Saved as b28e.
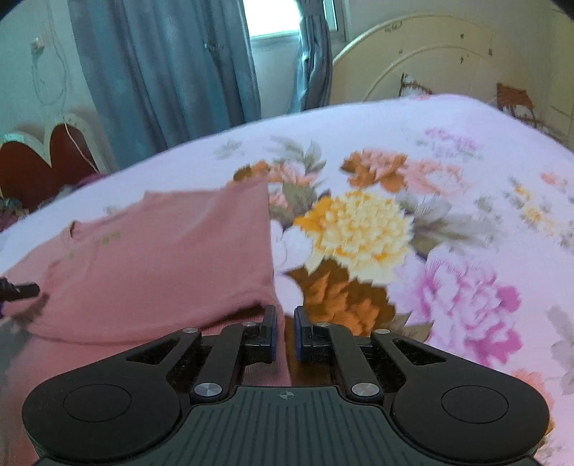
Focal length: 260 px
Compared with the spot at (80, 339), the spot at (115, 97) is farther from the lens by 777 mm.
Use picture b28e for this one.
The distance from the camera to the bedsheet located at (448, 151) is 334 mm.
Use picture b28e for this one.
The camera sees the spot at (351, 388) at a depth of 58 mm.
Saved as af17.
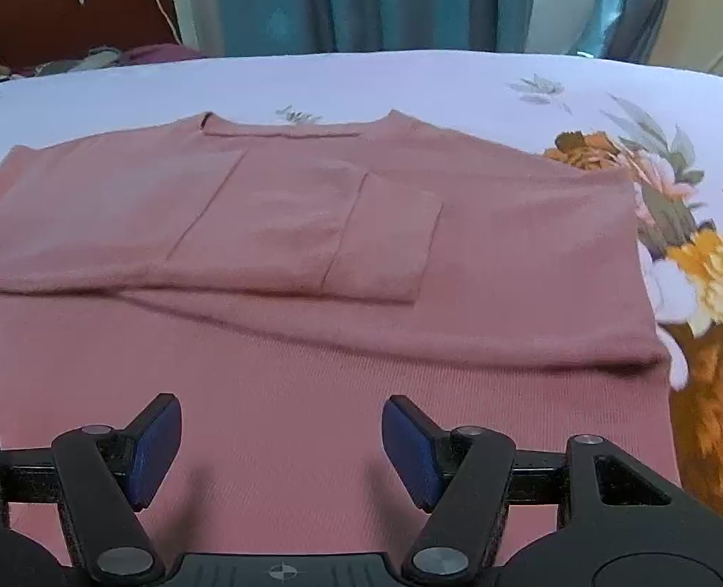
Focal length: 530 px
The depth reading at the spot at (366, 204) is 324 mm.
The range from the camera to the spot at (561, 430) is 211 mm.
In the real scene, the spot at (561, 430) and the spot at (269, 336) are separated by 141 mm, point to point.
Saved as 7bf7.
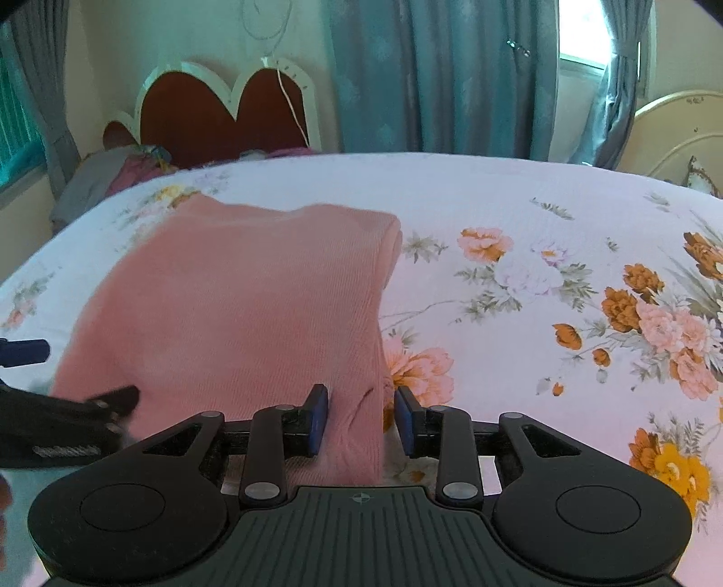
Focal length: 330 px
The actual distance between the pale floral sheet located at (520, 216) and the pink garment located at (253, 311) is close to 287 mm.
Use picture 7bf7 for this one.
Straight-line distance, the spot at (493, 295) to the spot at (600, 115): 1315 mm.
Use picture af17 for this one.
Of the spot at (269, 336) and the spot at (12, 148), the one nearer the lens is the spot at (269, 336).
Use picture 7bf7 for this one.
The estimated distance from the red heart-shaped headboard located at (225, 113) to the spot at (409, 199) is 1348 mm.
